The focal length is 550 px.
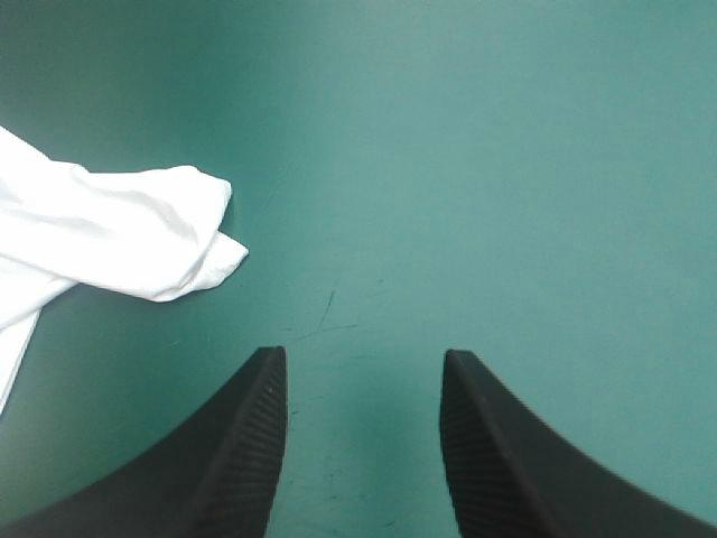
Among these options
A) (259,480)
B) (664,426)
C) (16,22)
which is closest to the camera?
(259,480)

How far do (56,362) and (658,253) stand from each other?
427 mm

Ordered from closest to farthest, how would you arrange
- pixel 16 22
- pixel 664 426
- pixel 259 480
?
pixel 259 480, pixel 664 426, pixel 16 22

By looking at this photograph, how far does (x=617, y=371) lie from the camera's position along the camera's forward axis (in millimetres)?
374

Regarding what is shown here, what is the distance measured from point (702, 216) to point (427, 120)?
8.22 inches

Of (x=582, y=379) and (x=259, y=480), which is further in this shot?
(x=582, y=379)

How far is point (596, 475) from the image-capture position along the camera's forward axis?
7.4 cm

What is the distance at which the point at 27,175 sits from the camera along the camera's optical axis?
1.320 feet

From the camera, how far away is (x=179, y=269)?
0.39 meters

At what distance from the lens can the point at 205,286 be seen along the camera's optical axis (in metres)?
0.39

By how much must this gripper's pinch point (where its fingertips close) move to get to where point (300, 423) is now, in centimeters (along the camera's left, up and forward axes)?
(3.9, -8.9, 25.2)

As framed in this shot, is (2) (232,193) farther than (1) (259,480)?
Yes

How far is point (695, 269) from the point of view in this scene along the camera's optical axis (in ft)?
1.28

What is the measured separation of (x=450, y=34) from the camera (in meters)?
0.44

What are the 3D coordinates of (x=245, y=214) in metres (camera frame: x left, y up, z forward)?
(0.083, 0.021, 0.410)

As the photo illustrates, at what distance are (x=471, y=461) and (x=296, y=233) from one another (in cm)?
31.9

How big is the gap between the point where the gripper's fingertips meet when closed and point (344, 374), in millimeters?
265

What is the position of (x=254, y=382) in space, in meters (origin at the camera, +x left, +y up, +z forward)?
(0.018, -0.025, 0.100)

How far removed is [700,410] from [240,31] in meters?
0.43

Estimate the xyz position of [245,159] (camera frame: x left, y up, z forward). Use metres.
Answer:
(0.085, 0.063, 0.420)

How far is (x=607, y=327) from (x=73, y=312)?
373 mm

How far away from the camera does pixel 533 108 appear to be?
0.42 metres

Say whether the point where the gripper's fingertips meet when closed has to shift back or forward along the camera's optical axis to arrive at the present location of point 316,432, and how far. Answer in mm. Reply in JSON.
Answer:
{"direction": "forward", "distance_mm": 250}

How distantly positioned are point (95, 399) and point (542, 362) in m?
0.30

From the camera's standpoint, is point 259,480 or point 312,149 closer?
point 259,480

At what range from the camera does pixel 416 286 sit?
1.291ft

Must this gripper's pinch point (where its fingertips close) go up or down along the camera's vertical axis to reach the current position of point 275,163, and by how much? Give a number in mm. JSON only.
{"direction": "up", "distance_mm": 93}
